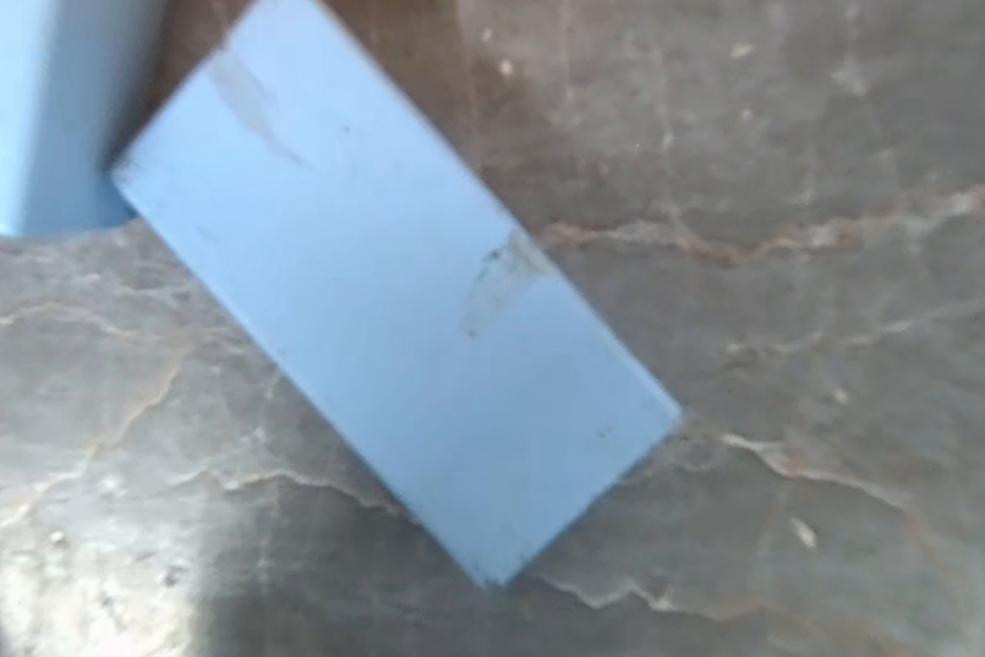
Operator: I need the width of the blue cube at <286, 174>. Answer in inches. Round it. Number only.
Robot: 1
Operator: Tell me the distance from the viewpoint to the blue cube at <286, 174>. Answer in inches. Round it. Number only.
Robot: 3
